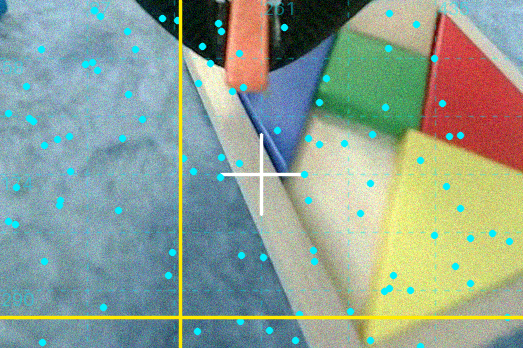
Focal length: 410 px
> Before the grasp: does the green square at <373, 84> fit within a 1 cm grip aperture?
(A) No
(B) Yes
A
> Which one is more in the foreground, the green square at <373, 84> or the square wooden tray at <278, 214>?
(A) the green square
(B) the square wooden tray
B
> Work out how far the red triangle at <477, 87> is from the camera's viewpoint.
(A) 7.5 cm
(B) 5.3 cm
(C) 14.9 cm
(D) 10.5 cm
C
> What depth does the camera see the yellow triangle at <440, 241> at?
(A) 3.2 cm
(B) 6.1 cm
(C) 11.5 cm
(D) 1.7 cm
C
